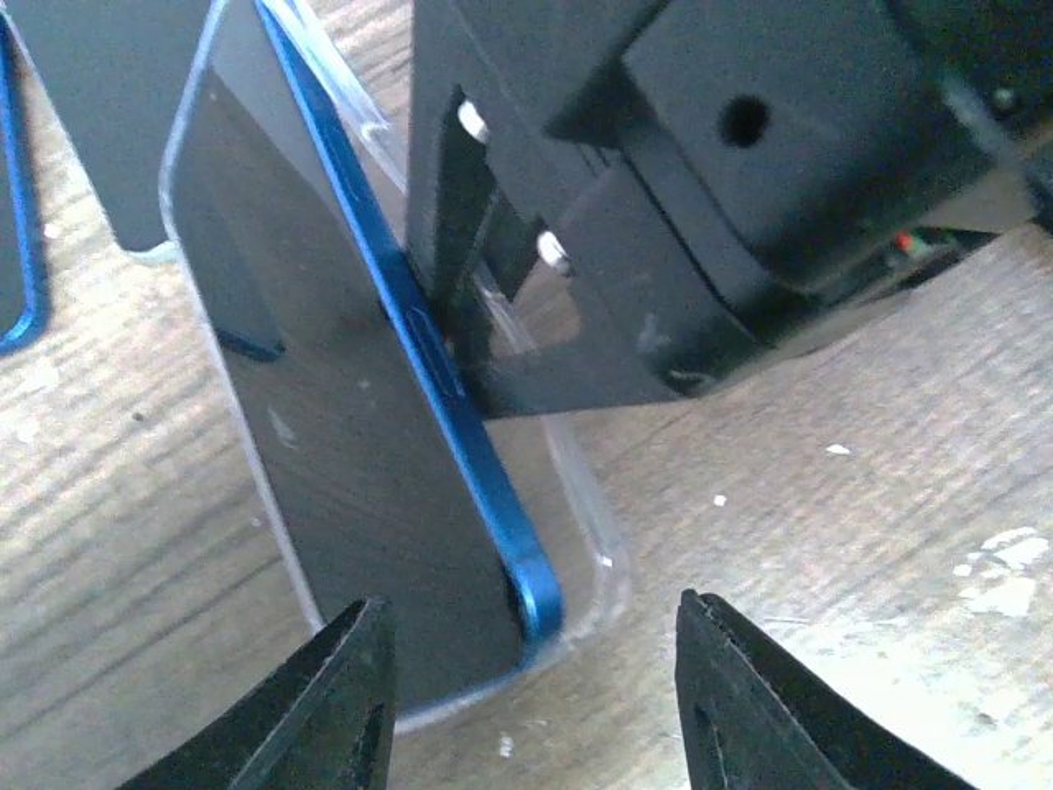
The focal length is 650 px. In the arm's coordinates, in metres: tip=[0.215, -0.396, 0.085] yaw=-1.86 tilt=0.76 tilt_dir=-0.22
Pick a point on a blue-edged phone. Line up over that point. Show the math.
Blue-edged phone: at (23, 275)
Going straight down, the gripper lands at: (537, 635)
Offset right in the picture ≈ -0.167 m
Offset up in the picture ≈ 0.107 m
Picture right, in the arm's axes = (cos(yaw), sin(yaw)) = (cos(-1.86), sin(-1.86)) = (-0.285, -0.958)
Picture up, in the arm's axes = (-sin(yaw), cos(yaw)) = (0.958, -0.285)
Move = offset right · picture right + offset up · picture up = -0.167 · (-0.285, -0.958) + 0.107 · (0.958, -0.285) = (0.150, 0.129) m
Goal = tip + move = (0.215, -0.396) + (0.150, 0.129) = (0.365, -0.267) m
Length of the move = √(0.150² + 0.129²) = 0.198 m
Lined up before the move (within 0.02 m)? 0.198 ≥ 0.02, so no
